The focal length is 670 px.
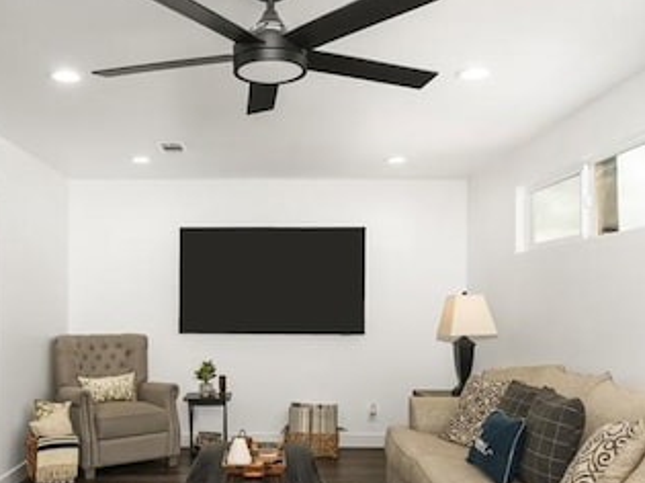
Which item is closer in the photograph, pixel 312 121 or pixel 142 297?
pixel 312 121

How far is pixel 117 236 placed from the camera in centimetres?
625

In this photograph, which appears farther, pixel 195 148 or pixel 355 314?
pixel 355 314

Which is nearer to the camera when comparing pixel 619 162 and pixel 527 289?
pixel 619 162

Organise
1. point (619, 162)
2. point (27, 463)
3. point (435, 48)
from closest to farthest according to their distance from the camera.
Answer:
point (435, 48), point (619, 162), point (27, 463)

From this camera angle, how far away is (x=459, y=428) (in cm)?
419

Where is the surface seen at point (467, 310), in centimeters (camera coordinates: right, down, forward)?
(103, 51, 493)

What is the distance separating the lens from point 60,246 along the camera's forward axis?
234 inches

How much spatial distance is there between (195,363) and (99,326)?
97 cm

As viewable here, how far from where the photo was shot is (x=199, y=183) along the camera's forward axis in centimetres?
633

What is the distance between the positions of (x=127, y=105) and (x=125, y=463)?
2831 mm

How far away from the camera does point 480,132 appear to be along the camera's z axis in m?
4.76

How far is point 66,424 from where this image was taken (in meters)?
4.80

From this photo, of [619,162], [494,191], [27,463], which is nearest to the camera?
[619,162]

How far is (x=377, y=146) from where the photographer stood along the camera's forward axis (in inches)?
202

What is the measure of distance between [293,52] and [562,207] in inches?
115

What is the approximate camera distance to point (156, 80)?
140 inches

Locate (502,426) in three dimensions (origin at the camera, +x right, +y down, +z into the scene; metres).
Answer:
(0.90, 0.94, 3.39)

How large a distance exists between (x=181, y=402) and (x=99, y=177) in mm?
2211

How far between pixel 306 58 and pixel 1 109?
239 cm

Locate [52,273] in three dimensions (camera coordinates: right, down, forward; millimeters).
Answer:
(-2362, 279, 5715)

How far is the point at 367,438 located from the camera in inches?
243

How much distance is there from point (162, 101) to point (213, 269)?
2.50 metres
